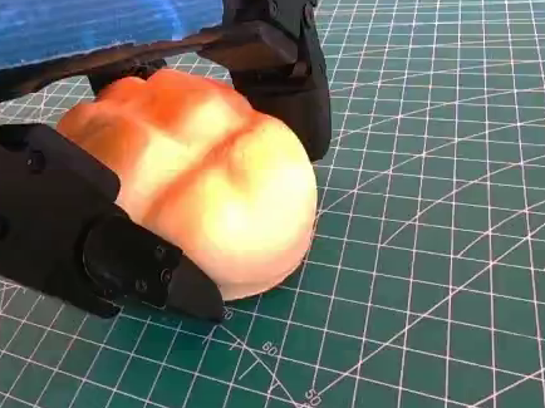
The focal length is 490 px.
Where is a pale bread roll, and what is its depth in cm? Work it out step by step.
Pixel: (211, 186)
Endpoints: (111, 85), (305, 256)
Apparent span = sqrt((305 - 111)^2 + (256 - 85)^2) = 259 px
Physical span: about 7.1 cm
Distance = focal length * physical span / apparent span = 490 * 7.1 / 259 = 13.4 cm
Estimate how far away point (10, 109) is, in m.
0.243
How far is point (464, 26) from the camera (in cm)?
21.8
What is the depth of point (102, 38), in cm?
7.1
